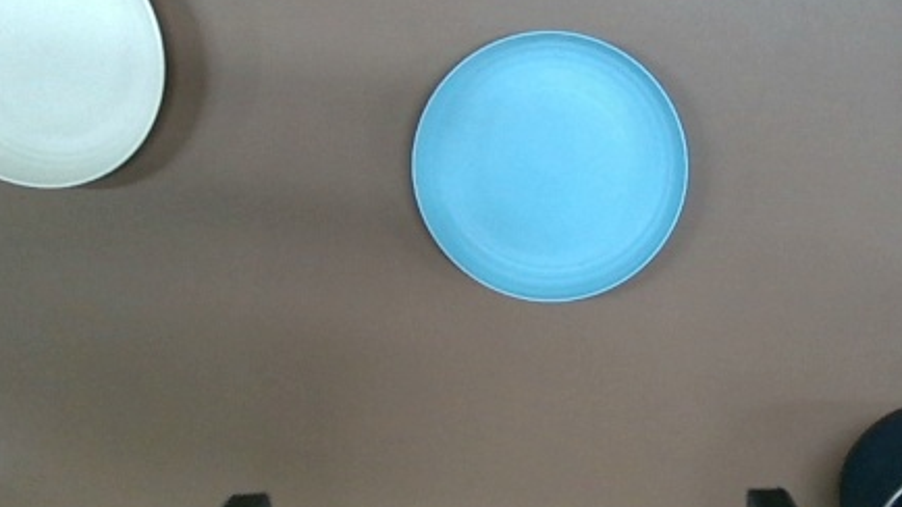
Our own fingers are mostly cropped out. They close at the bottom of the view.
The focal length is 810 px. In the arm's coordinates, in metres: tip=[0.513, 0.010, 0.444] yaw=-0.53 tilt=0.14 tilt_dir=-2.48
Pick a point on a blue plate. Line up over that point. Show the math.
Blue plate: pixel (549, 144)
Spot straight below the gripper: (576, 143)
Gap right in the picture ≈ -0.019 m
Gap up in the picture ≈ -0.001 m
Picture right, in the arm's axes = (cos(yaw), sin(yaw)) = (cos(-0.53), sin(-0.53)) = (0.863, -0.506)
Picture up, in the arm's axes = (-sin(yaw), cos(yaw)) = (0.506, 0.863)
Move = gap right × picture right + gap up × picture up = -0.019 × (0.863, -0.506) + (-0.001) × (0.506, 0.863) = (-0.017, 0.009) m
Goal = tip + move = (0.513, 0.010) + (-0.017, 0.009) = (0.496, 0.019) m
Length of the move = √((-0.017)² + 0.009²) = 0.019 m
Lined up to begin with (within 0.02 m)? 0.019 < 0.02, so yes
